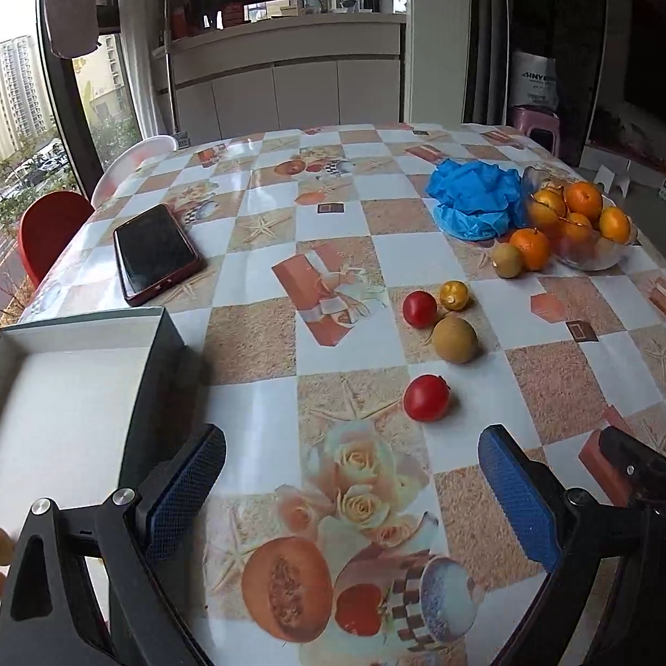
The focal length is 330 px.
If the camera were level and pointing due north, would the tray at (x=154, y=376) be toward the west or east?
west

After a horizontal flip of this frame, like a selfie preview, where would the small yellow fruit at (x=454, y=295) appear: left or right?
left

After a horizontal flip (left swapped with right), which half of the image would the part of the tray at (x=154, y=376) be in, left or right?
right

